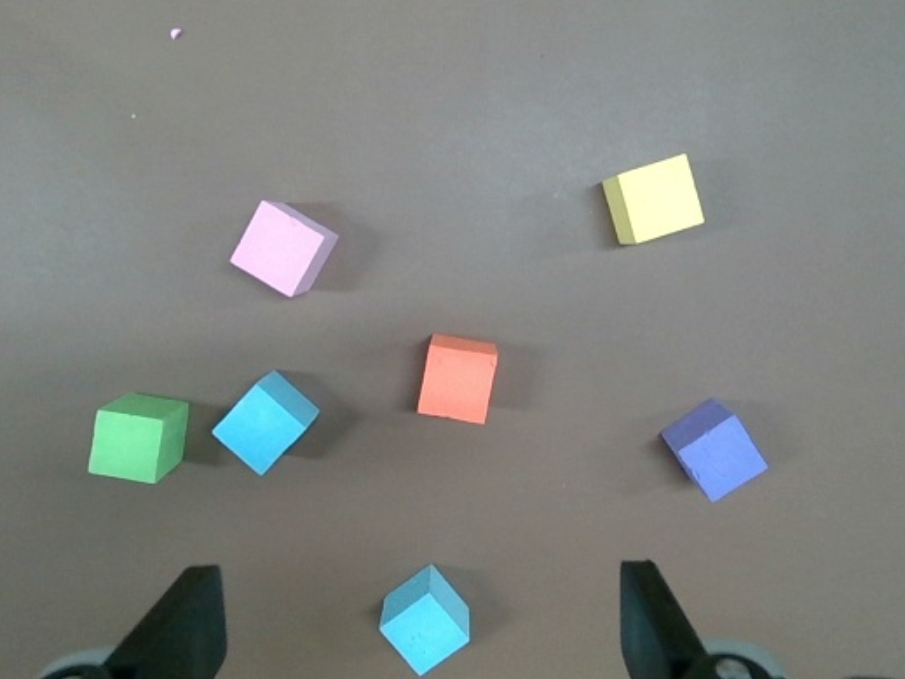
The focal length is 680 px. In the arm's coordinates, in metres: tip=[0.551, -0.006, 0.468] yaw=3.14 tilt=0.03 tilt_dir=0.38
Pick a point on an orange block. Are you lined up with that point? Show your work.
Orange block: at (461, 365)
Going straight down, the gripper lands at: (465, 325)
Error right in the image ≈ -0.003 m
Error up in the image ≈ -0.027 m
Image right, in the arm's axes = (cos(yaw), sin(yaw)) = (cos(3.14), sin(3.14)) = (-1.000, 0.002)
Image up, in the arm's axes = (-sin(yaw), cos(yaw)) = (-0.002, -1.000)
Move = error right · image right + error up · image up = -0.003 · (-1.000, 0.002) + (-0.027) · (-0.002, -1.000) = (0.003, 0.027) m
New position = tip + move = (0.551, -0.006) + (0.003, 0.027) = (0.554, 0.021) m
Length of the move = √(0.003² + 0.027²) = 0.027 m
Lined up (within 0.02 m)? 0.027 ≥ 0.02, so no
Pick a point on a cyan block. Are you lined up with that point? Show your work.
Cyan block: at (272, 418)
Going straight down, the gripper lands at: (465, 325)
Error right in the image ≈ -0.167 m
Error up in the image ≈ -0.070 m
Image right, in the arm's axes = (cos(yaw), sin(yaw)) = (cos(3.14), sin(3.14)) = (-1.000, 0.002)
Image up, in the arm's axes = (-sin(yaw), cos(yaw)) = (-0.002, -1.000)
Move = error right · image right + error up · image up = -0.167 · (-1.000, 0.002) + (-0.070) · (-0.002, -1.000) = (0.167, 0.070) m
New position = tip + move = (0.551, -0.006) + (0.167, 0.070) = (0.718, 0.064) m
Length of the move = √(0.167² + 0.070²) = 0.181 m
Lined up (within 0.02 m)? 0.181 ≥ 0.02, so no
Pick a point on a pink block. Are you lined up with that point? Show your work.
Pink block: at (283, 248)
Going straight down, the gripper lands at: (465, 325)
Error right in the image ≈ -0.149 m
Error up in the image ≈ 0.075 m
Image right, in the arm's axes = (cos(yaw), sin(yaw)) = (cos(3.14), sin(3.14)) = (-1.000, 0.002)
Image up, in the arm's axes = (-sin(yaw), cos(yaw)) = (-0.002, -1.000)
Move = error right · image right + error up · image up = -0.149 · (-1.000, 0.002) + 0.075 · (-0.002, -1.000) = (0.149, -0.075) m
New position = tip + move = (0.551, -0.006) + (0.149, -0.075) = (0.700, -0.081) m
Length of the move = √(0.149² + (-0.075)²) = 0.167 m
Lined up (within 0.02 m)? 0.167 ≥ 0.02, so no
